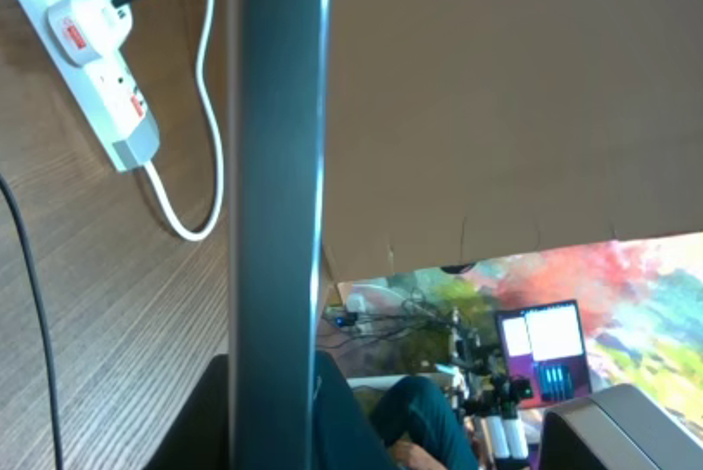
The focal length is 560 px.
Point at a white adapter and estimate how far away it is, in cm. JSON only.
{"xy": [75, 18], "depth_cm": 40.2}
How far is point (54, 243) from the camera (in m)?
0.410
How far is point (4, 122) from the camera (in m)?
0.389
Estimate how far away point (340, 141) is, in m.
0.871
